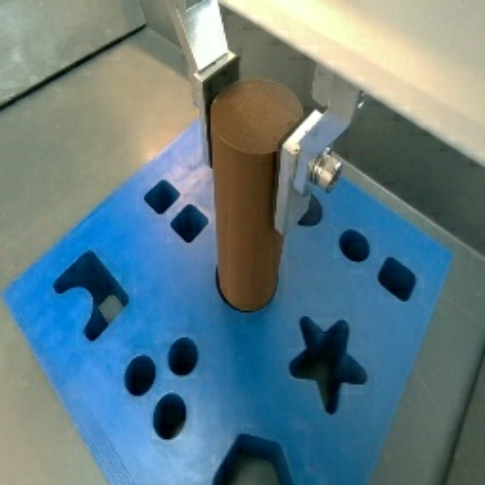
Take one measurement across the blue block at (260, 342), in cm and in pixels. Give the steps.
Real span ≈ 24.9 cm
Opposite edges: (38, 261), (400, 393)
Span in the image = √((400 − 38)² + (393 − 261)²) = 385 px
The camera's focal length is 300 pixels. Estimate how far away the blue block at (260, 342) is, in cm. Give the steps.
Distance = focal length × real span / span in the image = 300 × 24.9 / 385 = 19.4 cm
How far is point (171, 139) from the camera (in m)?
0.36
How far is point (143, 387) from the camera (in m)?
0.20
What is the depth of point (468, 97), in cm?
6.2
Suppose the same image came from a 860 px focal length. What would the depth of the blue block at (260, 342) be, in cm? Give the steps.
Distance = focal length × real span / span in the image = 860 × 24.9 / 385 = 55.6 cm
